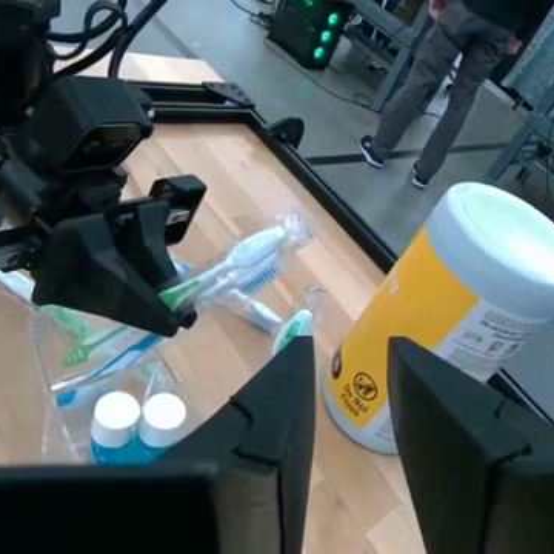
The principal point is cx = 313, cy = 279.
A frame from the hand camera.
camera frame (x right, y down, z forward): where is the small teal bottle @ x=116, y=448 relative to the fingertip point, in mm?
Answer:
[-114, 75, 156]
